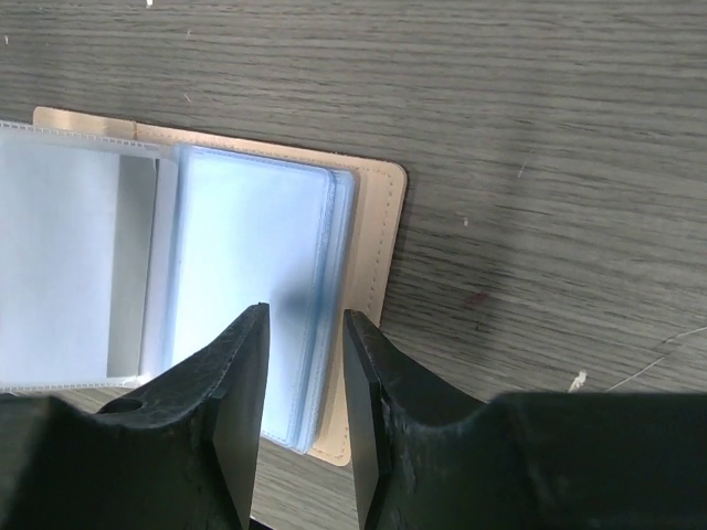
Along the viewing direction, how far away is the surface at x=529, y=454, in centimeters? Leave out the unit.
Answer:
3.3
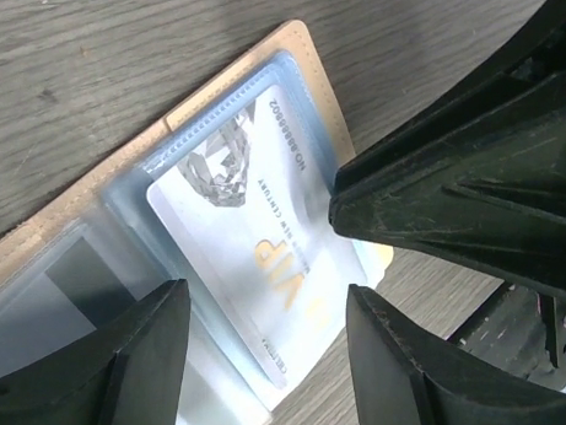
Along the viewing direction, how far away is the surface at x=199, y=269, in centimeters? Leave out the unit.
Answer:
15.3
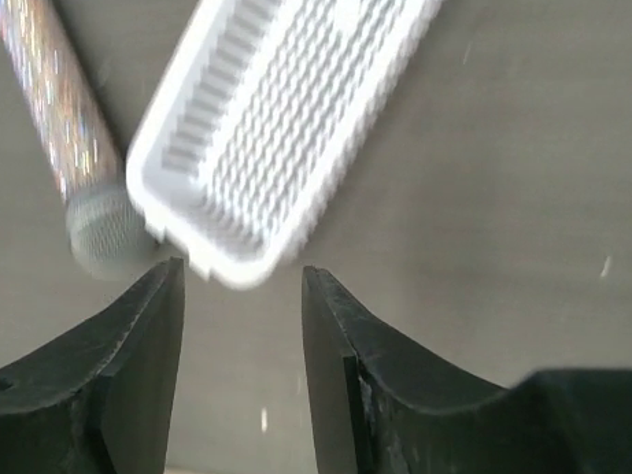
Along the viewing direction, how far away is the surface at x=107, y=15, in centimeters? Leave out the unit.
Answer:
37.5
